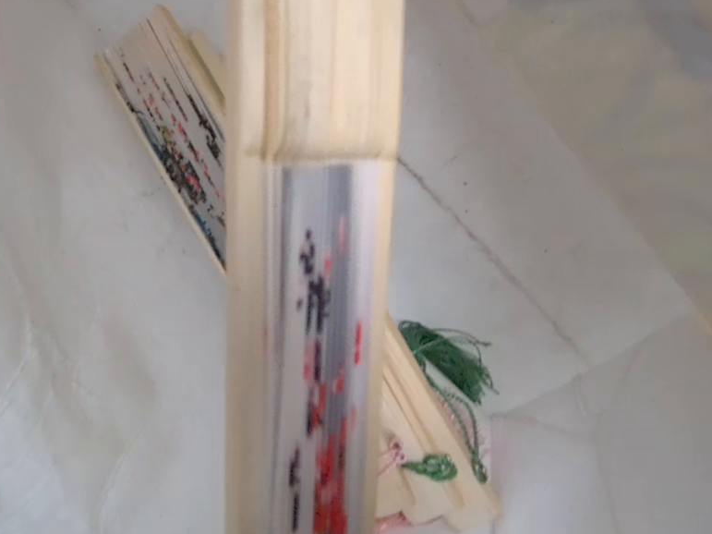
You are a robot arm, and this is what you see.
<question>Out of the green tassel @ [448, 358] and the point at [239, 238], which one is the farther away?</question>
<answer>green tassel @ [448, 358]</answer>
<question>Distance, the green tassel @ [448, 358] to the point at [340, 503] (centimetres)? Digits only.</question>
<answer>21.0</answer>
<question>dist the point at [378, 274] to the point at [230, 142] (centimetres)? Digits only.</question>
<answer>3.1</answer>
<question>Along the optical axis, what's the offset from the point at [277, 102] to the point at [340, 503] (centimetres)? Digits only.</question>
<answer>2.0</answer>
